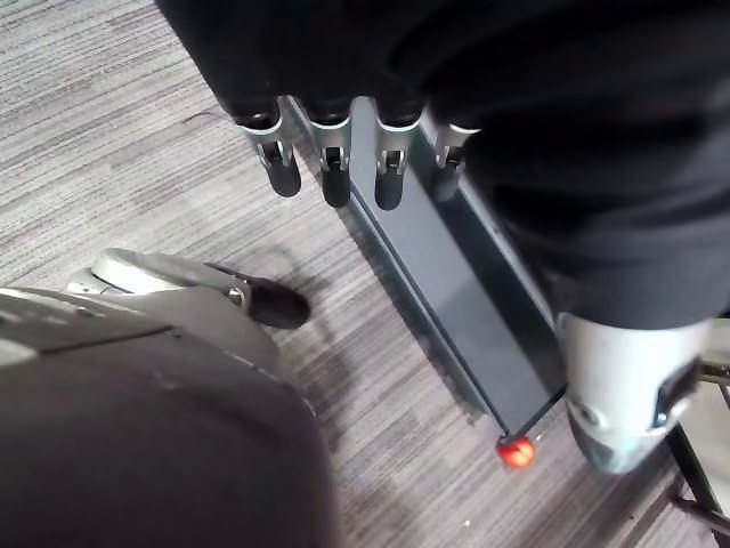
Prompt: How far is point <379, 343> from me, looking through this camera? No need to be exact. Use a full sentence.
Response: From the lens, point <379, 343> is about 63 centimeters away.

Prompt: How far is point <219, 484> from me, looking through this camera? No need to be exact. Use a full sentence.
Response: From the lens, point <219, 484> is about 8 centimeters away.

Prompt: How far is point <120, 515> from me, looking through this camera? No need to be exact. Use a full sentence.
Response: From the lens, point <120, 515> is about 6 centimeters away.

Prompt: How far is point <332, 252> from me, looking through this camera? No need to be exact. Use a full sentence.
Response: From the lens, point <332, 252> is about 60 centimeters away.

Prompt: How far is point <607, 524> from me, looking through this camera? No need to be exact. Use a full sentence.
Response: From the lens, point <607, 524> is about 74 centimeters away.

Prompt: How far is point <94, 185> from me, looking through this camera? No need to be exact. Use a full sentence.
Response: From the lens, point <94, 185> is about 49 centimeters away.

